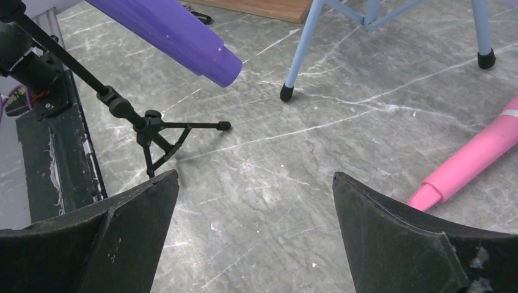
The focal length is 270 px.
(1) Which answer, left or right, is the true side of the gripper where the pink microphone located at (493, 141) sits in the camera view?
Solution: right
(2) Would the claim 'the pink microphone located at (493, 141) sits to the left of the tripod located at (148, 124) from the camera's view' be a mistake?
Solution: yes
